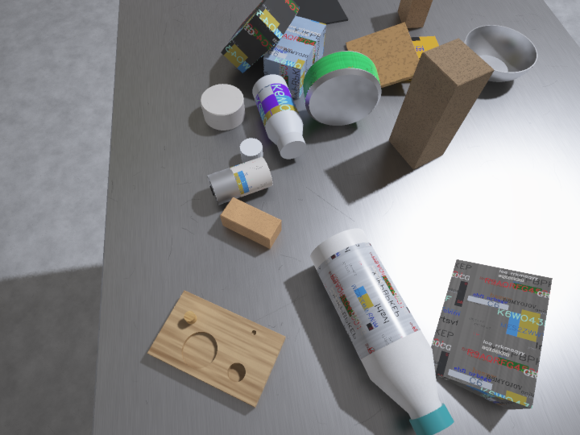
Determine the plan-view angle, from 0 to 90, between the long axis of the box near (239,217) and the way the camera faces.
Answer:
Approximately 65 degrees.
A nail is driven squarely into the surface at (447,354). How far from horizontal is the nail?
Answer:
Approximately 65 degrees.
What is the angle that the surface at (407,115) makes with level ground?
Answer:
Approximately 90 degrees.
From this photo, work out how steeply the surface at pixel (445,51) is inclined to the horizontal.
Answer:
Approximately 0 degrees.
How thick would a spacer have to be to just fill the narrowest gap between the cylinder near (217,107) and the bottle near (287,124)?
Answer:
Approximately 1.3 cm.
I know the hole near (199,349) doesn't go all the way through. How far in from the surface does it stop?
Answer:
Approximately 0.5 cm.
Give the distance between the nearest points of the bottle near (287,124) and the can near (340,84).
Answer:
Approximately 1.0 cm.
